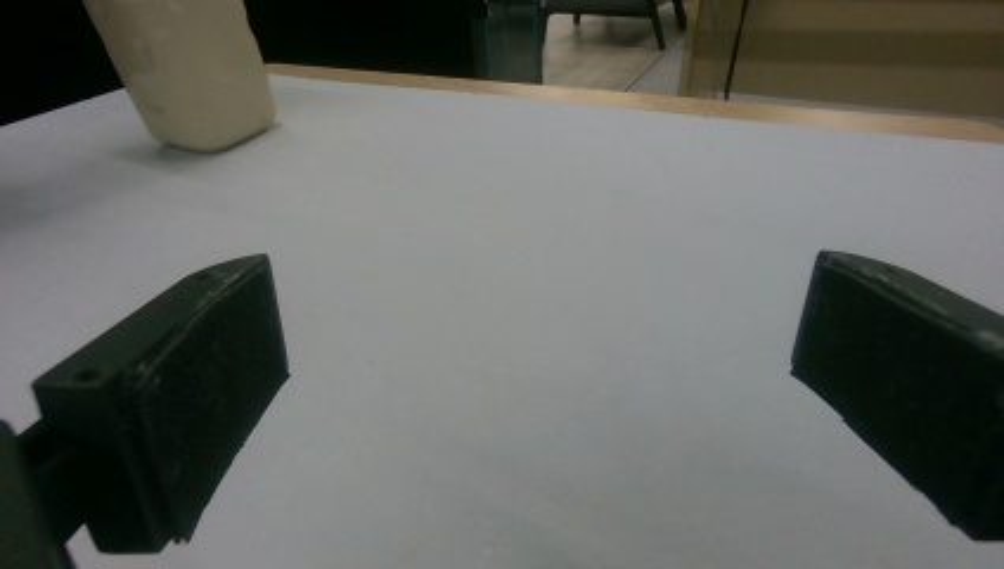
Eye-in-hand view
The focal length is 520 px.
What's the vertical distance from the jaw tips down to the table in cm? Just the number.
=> 7.3
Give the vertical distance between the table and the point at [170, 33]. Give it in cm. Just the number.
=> 8.8
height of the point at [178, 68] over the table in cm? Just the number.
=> 6.6
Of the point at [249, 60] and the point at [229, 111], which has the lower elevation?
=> point at [229, 111]
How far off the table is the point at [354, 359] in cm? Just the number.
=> 0.0
